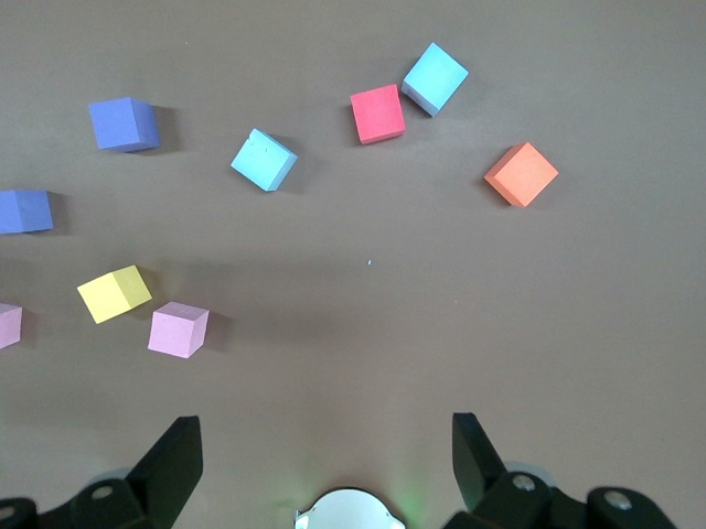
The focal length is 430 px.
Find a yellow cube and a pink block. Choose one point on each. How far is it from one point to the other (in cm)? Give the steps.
Yellow cube: at (118, 291), depth ≈ 61.2 cm
Pink block: at (178, 335), depth ≈ 62.5 cm
Difference across the image ≈ 10.4 cm
Depth difference = 62.5 − 61.2 = 1.3 cm
Straight-line distance = √(difference across the image² + depth difference²) = √(10.4² + 1.3²) = 10.5 cm
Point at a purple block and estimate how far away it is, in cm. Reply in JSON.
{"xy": [11, 314], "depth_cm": 67.2}
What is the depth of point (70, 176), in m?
0.65
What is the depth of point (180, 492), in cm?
12.8
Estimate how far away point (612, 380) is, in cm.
66.5
